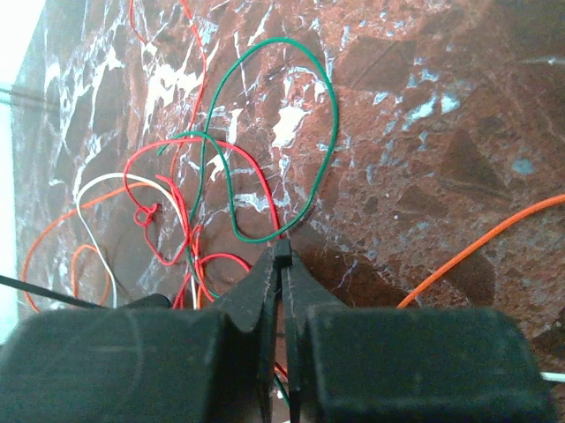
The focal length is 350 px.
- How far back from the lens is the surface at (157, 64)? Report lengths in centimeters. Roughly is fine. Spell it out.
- twenty-four centimetres
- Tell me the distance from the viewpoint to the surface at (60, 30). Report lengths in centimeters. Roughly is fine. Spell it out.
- forty-one centimetres
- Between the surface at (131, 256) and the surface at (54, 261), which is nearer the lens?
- the surface at (131, 256)
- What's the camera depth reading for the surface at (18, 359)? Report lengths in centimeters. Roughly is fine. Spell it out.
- three centimetres
